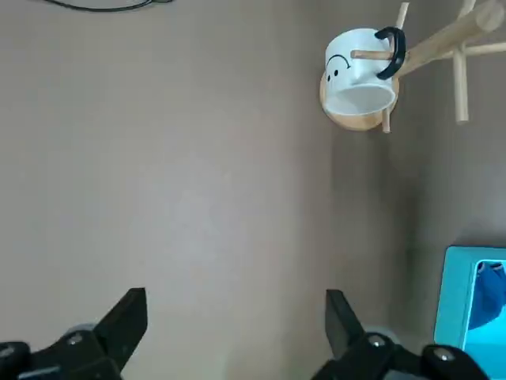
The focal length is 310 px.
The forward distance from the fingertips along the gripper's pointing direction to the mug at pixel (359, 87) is 27.0 centimeters.
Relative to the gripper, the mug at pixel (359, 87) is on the right.
